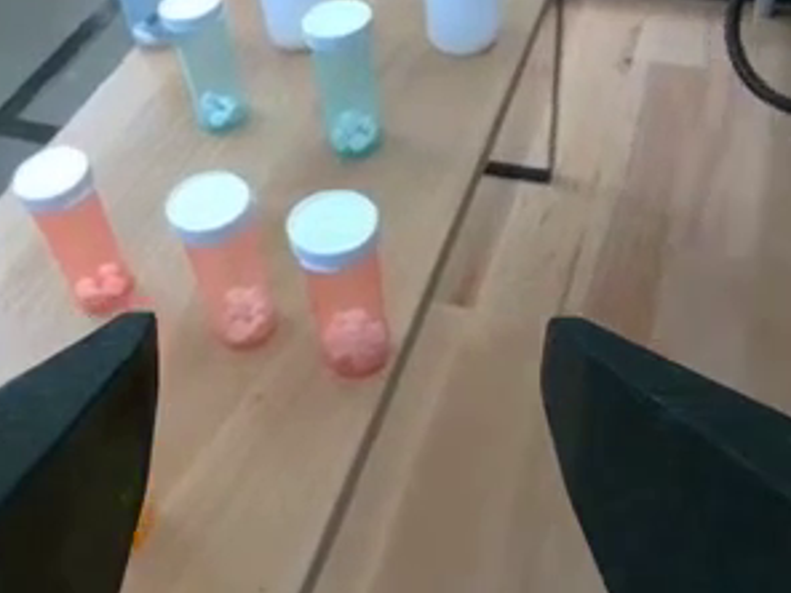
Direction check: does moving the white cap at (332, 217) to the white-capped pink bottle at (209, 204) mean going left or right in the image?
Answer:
Left
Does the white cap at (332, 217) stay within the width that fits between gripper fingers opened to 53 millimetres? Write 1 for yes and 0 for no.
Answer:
1
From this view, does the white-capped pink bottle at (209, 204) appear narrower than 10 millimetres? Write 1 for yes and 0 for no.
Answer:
0
